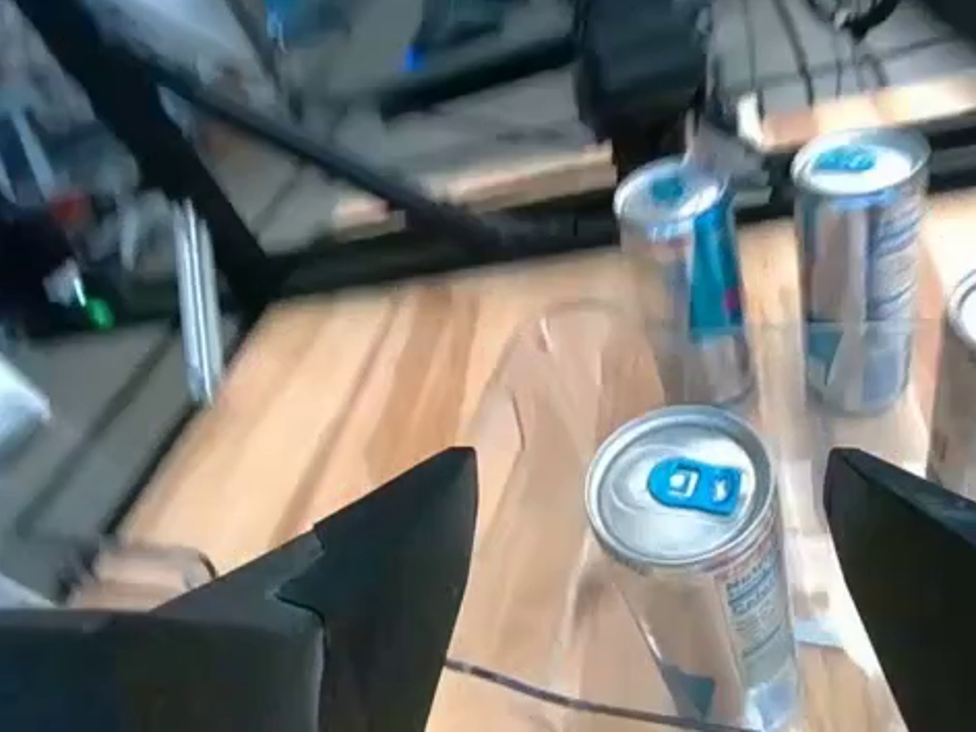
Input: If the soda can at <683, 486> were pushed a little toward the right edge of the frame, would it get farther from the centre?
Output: yes
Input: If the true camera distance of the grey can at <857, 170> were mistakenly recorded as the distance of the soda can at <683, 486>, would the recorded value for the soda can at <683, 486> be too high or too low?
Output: too high
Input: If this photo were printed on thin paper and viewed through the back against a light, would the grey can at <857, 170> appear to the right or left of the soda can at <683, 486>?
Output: left
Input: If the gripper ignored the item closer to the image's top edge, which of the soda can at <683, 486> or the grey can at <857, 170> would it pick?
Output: the soda can
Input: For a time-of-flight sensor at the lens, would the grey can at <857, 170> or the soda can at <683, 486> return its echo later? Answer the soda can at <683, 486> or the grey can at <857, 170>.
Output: the grey can
